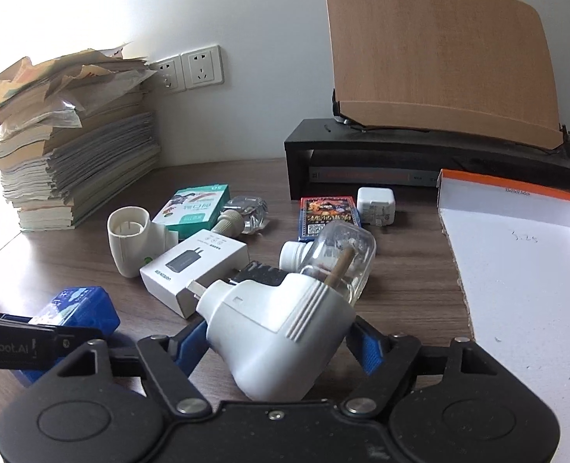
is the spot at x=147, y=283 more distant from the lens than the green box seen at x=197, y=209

no

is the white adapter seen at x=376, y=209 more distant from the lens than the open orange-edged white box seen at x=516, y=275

yes

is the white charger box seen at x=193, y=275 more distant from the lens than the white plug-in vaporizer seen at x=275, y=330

yes

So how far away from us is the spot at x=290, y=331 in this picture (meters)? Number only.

0.101

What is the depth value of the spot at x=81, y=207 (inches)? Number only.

15.5

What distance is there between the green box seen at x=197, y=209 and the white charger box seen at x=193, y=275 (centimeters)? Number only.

11.1

